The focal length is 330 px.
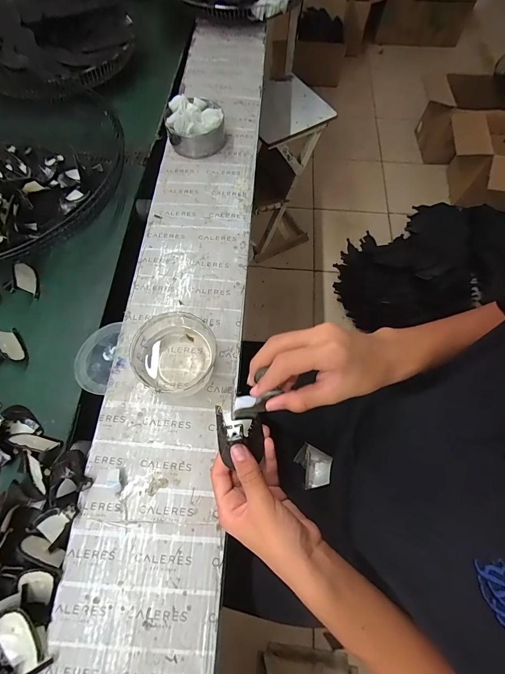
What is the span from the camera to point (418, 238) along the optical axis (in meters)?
1.590

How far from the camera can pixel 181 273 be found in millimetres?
578

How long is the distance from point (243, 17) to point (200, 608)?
1266 millimetres

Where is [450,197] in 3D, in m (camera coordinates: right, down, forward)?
(1.118, -0.785, 1.845)

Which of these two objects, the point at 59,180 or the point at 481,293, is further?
the point at 481,293

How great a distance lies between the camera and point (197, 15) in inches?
34.43

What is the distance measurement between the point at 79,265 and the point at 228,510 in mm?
517

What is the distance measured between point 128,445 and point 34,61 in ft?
3.043

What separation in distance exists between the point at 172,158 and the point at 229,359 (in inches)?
18.52

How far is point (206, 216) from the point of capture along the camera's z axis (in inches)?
24.79

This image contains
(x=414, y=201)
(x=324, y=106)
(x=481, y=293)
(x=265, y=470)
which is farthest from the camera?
(x=414, y=201)

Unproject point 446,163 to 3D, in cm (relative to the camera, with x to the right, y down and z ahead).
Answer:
(115.5, -103.0, 194.6)

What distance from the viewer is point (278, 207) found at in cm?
141.0

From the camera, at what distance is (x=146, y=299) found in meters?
0.558

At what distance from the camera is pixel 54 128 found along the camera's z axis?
71.8 centimetres

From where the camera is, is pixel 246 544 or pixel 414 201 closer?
pixel 246 544

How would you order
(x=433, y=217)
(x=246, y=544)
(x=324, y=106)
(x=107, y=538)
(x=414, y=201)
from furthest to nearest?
1. (x=414, y=201)
2. (x=433, y=217)
3. (x=324, y=106)
4. (x=107, y=538)
5. (x=246, y=544)

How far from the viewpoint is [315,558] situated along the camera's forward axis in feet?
0.968

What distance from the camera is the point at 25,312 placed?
0.567 m

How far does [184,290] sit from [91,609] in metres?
0.445

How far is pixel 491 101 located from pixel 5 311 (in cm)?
257.1

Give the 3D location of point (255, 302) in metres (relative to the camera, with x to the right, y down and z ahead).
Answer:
(0.012, -0.158, 1.508)

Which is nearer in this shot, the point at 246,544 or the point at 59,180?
the point at 246,544
